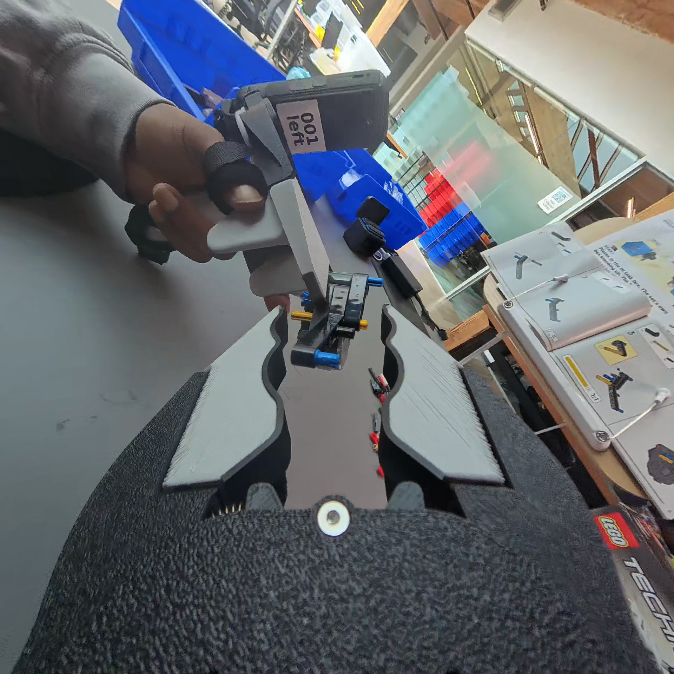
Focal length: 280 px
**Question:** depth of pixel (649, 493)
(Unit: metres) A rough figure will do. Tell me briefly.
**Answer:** 0.31 m from the camera.

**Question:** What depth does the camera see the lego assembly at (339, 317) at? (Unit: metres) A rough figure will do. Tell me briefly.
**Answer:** 0.14 m, roughly.

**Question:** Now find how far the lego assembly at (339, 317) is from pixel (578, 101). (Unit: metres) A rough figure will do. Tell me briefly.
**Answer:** approx 5.11 m

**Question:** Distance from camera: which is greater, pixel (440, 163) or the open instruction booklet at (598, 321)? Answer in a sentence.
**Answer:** It would be pixel (440, 163).

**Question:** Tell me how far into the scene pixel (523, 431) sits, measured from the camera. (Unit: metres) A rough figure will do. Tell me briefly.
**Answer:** Around 0.07 m.

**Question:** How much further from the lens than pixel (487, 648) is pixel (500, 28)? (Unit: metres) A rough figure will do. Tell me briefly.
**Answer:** Close to 4.04 m.

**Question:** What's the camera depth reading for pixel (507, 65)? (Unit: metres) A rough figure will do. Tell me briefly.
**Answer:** 4.03 m or so.

